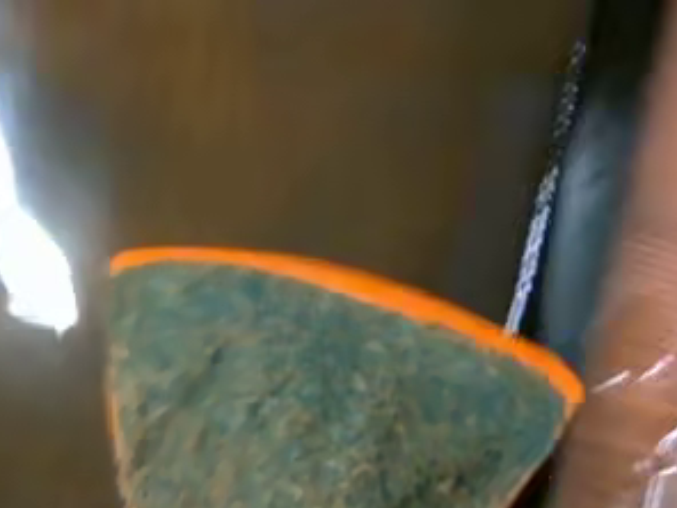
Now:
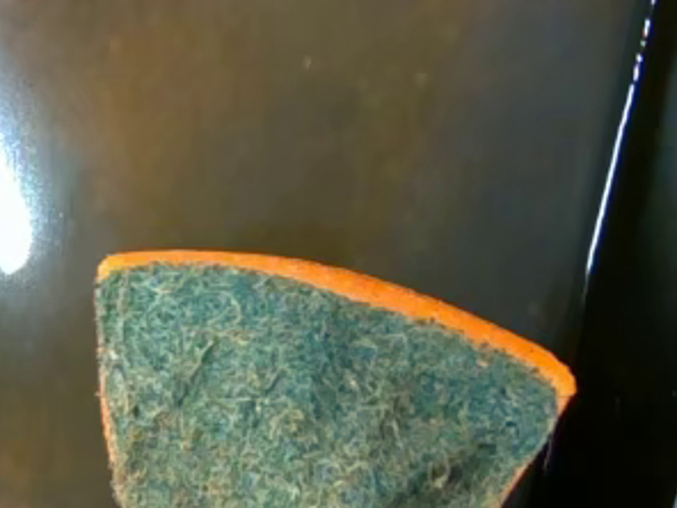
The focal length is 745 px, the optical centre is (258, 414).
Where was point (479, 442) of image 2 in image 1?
moved
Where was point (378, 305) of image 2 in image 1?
moved
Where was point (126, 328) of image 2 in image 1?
moved
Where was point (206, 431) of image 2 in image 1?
moved
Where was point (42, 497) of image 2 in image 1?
out of view
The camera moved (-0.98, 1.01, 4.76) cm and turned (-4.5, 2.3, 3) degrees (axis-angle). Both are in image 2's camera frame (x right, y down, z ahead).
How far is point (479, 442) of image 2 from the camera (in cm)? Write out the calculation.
Match in image 1: it moved, so can't triangulate
Depth by eye ≈ 8.3 cm
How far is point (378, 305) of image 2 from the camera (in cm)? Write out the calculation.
Match in image 1: it moved, so can't triangulate
Depth by eye ≈ 8.3 cm
